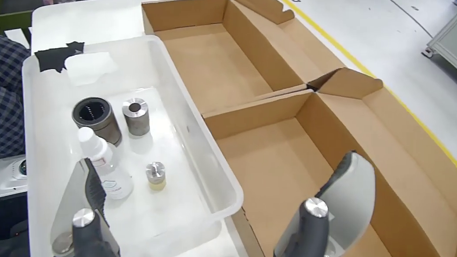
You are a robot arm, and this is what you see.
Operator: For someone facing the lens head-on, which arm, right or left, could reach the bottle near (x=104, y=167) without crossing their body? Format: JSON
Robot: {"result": "right"}
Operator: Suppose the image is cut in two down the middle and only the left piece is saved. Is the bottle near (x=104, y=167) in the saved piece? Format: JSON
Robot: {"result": "yes"}
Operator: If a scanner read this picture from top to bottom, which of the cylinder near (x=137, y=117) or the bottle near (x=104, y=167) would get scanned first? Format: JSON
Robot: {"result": "the cylinder"}
